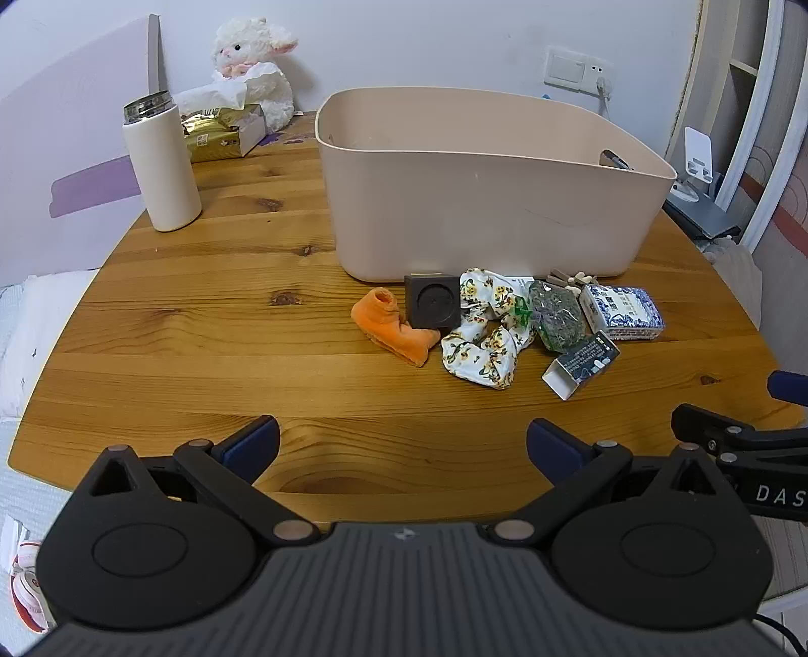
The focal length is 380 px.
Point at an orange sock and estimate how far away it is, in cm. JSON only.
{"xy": [394, 326], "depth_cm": 22.8}
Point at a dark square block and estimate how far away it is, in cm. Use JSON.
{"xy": [434, 301], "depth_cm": 24.0}
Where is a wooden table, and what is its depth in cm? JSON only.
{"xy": [201, 328], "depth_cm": 26.1}
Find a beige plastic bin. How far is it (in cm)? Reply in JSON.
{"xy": [484, 201], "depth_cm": 23.0}
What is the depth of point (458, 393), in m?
0.232
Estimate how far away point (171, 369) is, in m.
0.234
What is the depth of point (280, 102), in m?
0.544
